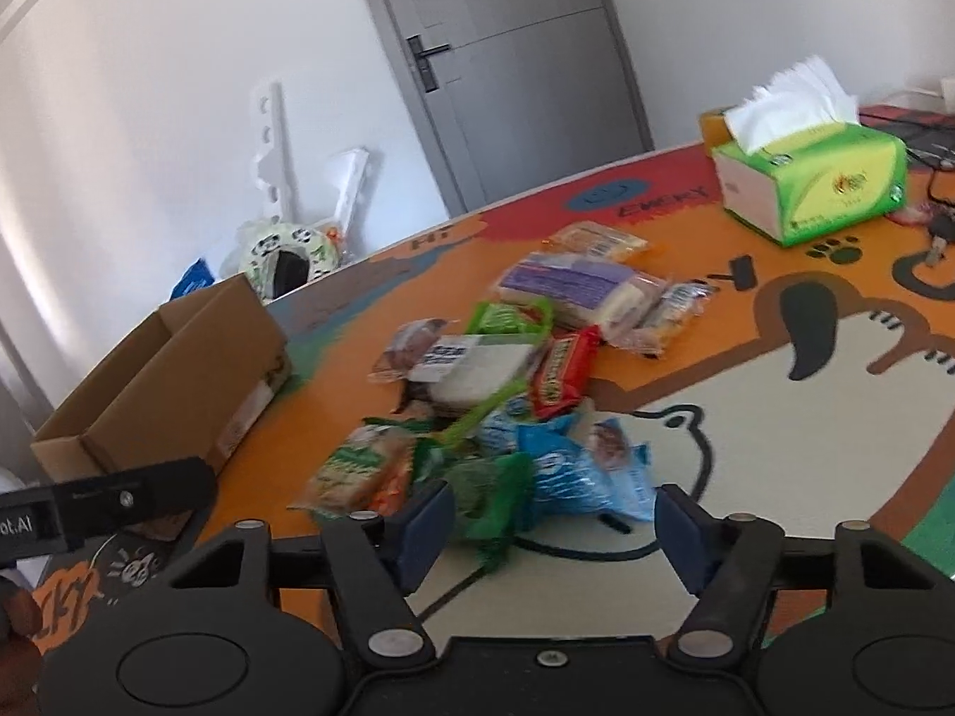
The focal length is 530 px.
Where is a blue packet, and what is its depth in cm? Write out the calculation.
Position in the image: (598, 478)
Edges: (535, 477), (648, 468)
Apparent size = √((648 − 535)² + (477 − 468)²) = 113 px
True size ≈ 4.4 cm
Distance from the camera = focal length × true size / apparent size = 530 × 4.4 / 113 = 20.6 cm
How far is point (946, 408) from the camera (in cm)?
19.0
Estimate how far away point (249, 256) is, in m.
1.550
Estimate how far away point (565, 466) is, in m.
0.198
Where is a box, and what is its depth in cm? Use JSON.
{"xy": [820, 179], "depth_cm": 31.5}
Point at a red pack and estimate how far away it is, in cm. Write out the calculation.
Position in the image: (558, 386)
Edges: (540, 365), (589, 379)
Apparent size = √((589 − 540)² + (379 − 365)²) = 51 px
True size ≈ 2.7 cm
Distance from the camera = focal length × true size / apparent size = 530 × 2.7 / 51 = 28.1 cm
